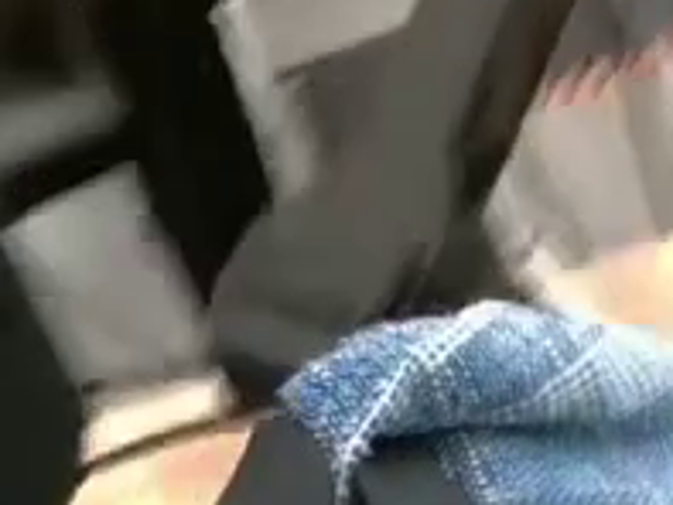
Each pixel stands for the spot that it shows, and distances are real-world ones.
The spot at (29, 383) lies at a distance from the spot at (442, 179) of about twenty-one centimetres.
Of the spot at (394, 400) and the spot at (29, 383), the one nearer the lens is the spot at (394, 400).
Measured from the camera, the farther of the spot at (316, 407) and the spot at (432, 189) is the spot at (432, 189).
Looking through the camera, the spot at (442, 179) is about thirty-four centimetres away.
The estimated depth of the spot at (438, 223) from the camera is thirty-three centimetres.
